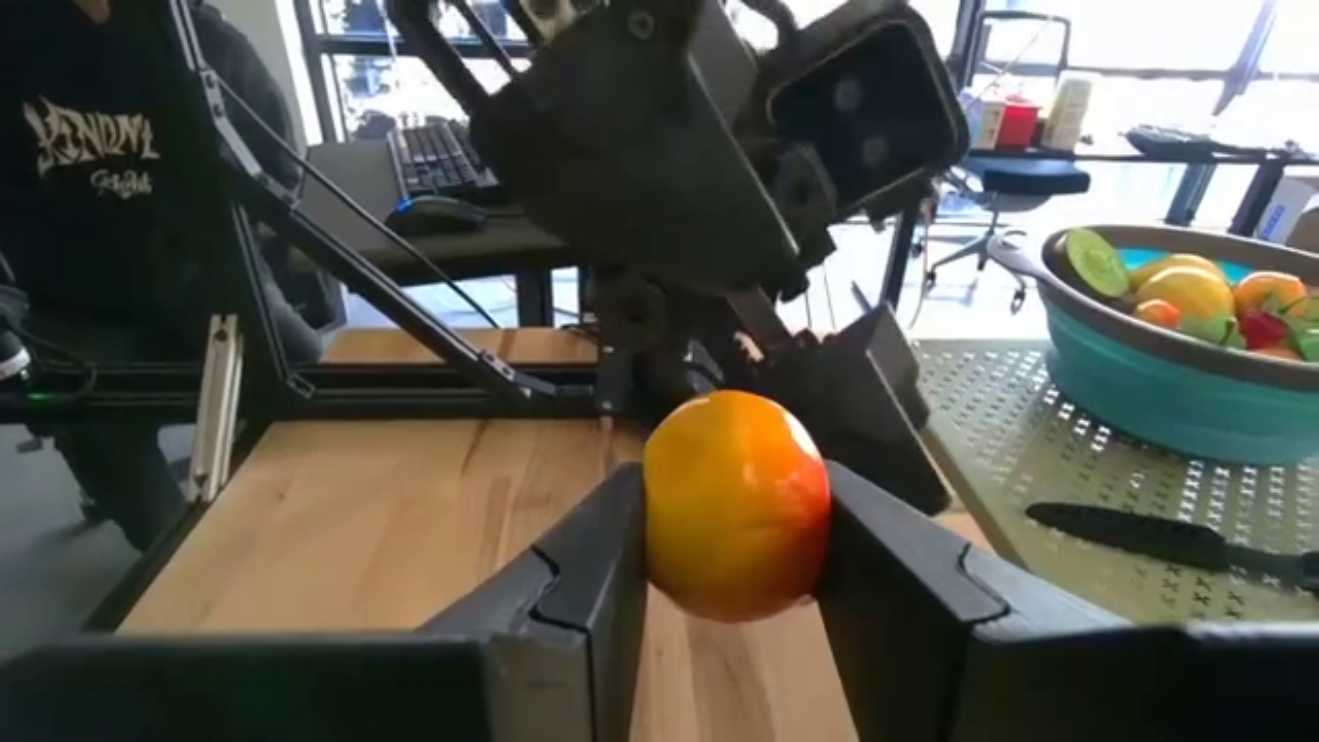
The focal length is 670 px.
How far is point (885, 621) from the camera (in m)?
0.074
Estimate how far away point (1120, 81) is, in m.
3.215
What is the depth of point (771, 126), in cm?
18.7
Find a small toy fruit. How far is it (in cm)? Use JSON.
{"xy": [1188, 287], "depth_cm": 36.4}
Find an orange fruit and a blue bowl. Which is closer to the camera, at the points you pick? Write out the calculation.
Orange fruit: at (734, 473), depth ~ 8.9 cm
Blue bowl: at (1221, 402), depth ~ 31.8 cm
Comparison: 8.9 < 31.8
Closer to the camera: orange fruit
